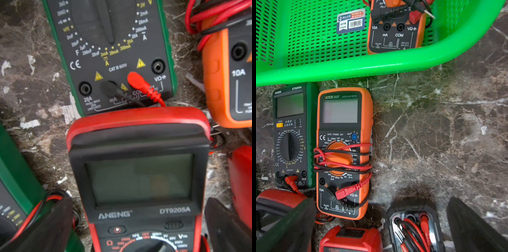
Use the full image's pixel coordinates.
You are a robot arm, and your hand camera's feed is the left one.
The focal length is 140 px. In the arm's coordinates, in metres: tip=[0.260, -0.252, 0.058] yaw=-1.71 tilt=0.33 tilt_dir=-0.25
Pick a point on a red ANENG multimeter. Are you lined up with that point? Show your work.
Red ANENG multimeter: at (137, 180)
Spot straight below the gripper: (138, 205)
Gap right in the picture ≈ -0.001 m
Gap up in the picture ≈ 0.021 m
Picture right, in the arm's axes = (cos(yaw), sin(yaw)) = (cos(-1.71), sin(-1.71)) = (-0.139, -0.990)
Picture up, in the arm's axes = (-sin(yaw), cos(yaw)) = (0.990, -0.139)
Move = gap right · picture right + gap up · picture up = -0.001 · (-0.139, -0.990) + 0.021 · (0.990, -0.139) = (0.021, -0.002) m
Goal = tip + move = (0.260, -0.252) + (0.021, -0.002) = (0.281, -0.254) m
Distance to move = √(0.021² + (-0.002)²) = 0.021 m
Lined up (within 0.02 m)? 0.021 ≥ 0.02, so no
